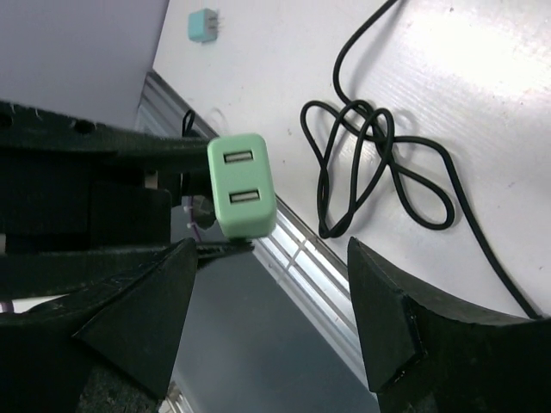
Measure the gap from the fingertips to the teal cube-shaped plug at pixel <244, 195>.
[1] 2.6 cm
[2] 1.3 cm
[1]
